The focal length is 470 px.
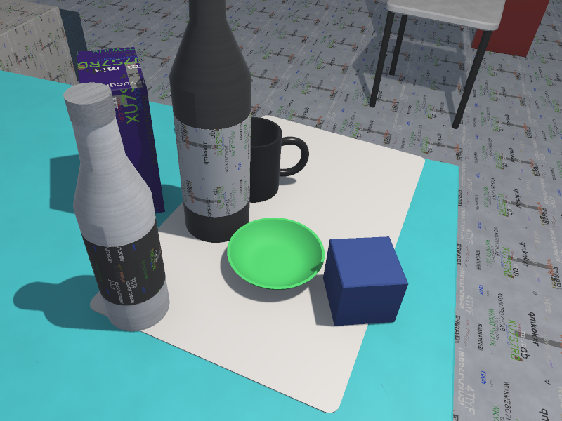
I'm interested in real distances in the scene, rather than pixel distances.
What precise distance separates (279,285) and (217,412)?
0.139 meters

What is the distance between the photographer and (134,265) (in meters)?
0.387

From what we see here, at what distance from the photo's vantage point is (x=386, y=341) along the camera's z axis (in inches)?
17.78

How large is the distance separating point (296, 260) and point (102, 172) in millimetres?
244

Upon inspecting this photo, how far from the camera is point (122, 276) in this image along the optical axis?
0.390m

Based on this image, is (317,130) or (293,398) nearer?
(293,398)

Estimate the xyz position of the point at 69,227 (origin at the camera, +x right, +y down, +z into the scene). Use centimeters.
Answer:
(-24.4, 2.0, 54.2)

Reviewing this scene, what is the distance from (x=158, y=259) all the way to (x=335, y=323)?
179mm

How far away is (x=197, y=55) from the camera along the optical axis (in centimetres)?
40.2

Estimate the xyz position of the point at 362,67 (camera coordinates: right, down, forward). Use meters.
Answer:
(0.430, -0.762, 2.492)

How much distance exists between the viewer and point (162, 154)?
0.659 meters

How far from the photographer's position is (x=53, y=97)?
758mm

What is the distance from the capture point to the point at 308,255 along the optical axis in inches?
20.32

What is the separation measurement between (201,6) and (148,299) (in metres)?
0.256

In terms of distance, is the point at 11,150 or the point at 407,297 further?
the point at 11,150

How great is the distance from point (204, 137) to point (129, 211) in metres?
0.119

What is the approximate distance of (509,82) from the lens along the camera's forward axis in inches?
96.43

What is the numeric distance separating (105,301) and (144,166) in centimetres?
16.1

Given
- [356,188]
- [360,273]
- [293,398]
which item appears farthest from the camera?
[356,188]

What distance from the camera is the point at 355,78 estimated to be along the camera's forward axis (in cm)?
238.8

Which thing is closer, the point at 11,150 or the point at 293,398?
the point at 293,398

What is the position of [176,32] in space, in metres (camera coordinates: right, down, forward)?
(-0.600, -1.024, 2.701)

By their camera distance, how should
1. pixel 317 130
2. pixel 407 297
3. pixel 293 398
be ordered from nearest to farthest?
pixel 293 398
pixel 407 297
pixel 317 130
